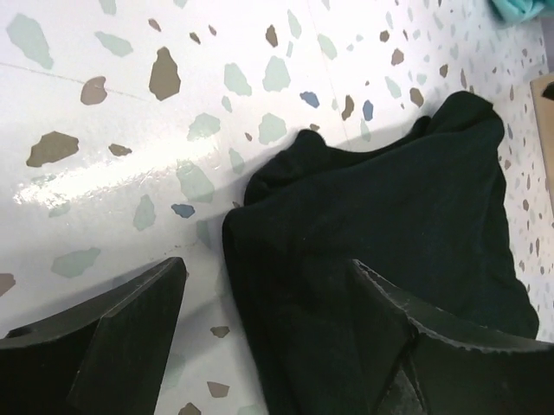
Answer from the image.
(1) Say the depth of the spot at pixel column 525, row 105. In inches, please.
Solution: 17.9 in
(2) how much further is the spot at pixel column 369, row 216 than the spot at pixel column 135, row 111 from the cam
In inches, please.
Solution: 2.5 in
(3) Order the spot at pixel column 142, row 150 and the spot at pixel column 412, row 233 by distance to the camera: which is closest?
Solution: the spot at pixel column 142, row 150
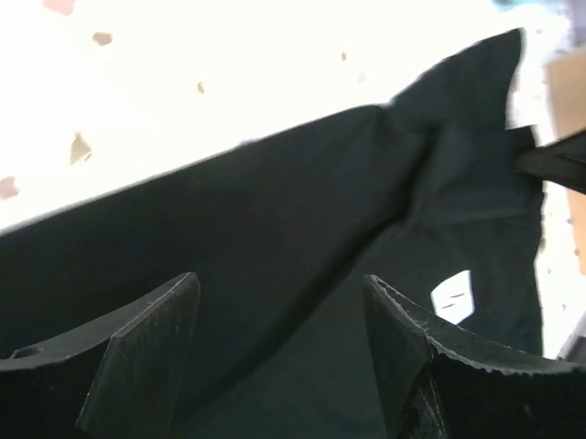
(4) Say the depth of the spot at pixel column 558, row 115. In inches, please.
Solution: 18.0 in
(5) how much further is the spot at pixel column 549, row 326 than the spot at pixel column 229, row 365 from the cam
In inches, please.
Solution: 10.3 in
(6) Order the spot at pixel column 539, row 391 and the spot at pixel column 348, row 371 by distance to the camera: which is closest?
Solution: the spot at pixel column 539, row 391
